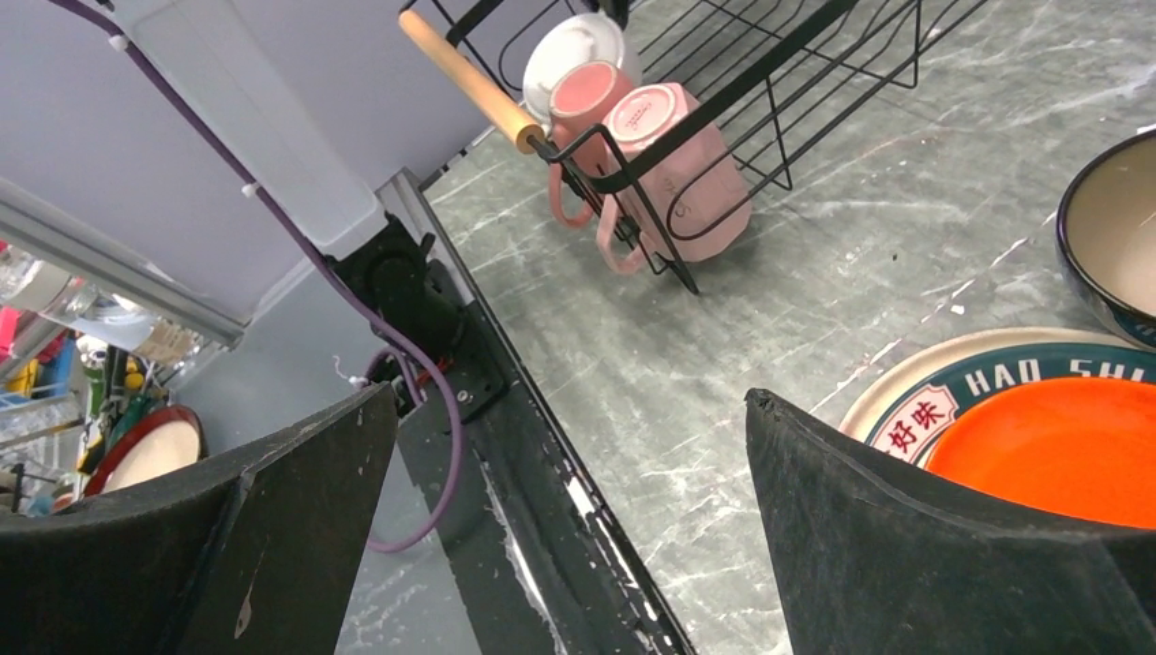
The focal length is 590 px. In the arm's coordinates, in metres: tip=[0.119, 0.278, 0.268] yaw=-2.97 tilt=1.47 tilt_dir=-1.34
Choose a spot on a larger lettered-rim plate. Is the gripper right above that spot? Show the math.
Larger lettered-rim plate: at (984, 362)
Where the gripper would land: (786, 578)
Offset right in the image ≈ 0.129 m
Offset up in the image ≈ 0.092 m
Image right, in the arm's axes = (cos(yaw), sin(yaw)) = (cos(-2.97), sin(-2.97)) = (-0.985, -0.171)
Image up, in the arm's axes = (-sin(yaw), cos(yaw)) = (0.171, -0.985)
Move = offset right * image right + offset up * image up = 0.129 * (-0.985, -0.171) + 0.092 * (0.171, -0.985) = (-0.111, -0.113) m
Goal = tip + move = (0.119, 0.278) + (-0.111, -0.113) = (0.008, 0.165) m
Distance to move = sqrt((-0.111)^2 + (-0.113)^2) = 0.158 m
Lined up (within 0.02 m)? 0.158 >= 0.02, so no
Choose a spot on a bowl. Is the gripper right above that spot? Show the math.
Bowl: at (1106, 217)
Where the gripper would land: (786, 578)
Offset right in the image ≈ 0.204 m
Offset up in the image ≈ 0.152 m
Image right, in the arm's axes = (cos(yaw), sin(yaw)) = (cos(-2.97), sin(-2.97)) = (-0.985, -0.171)
Image up, in the arm's axes = (-sin(yaw), cos(yaw)) = (0.171, -0.985)
Move = offset right * image right + offset up * image up = 0.204 * (-0.985, -0.171) + 0.152 * (0.171, -0.985) = (-0.175, -0.185) m
Goal = tip + move = (0.119, 0.278) + (-0.175, -0.185) = (-0.056, 0.093) m
Distance to move = sqrt((-0.175)^2 + (-0.185)^2) = 0.255 m
Lined up (within 0.02 m)? 0.255 >= 0.02, so no
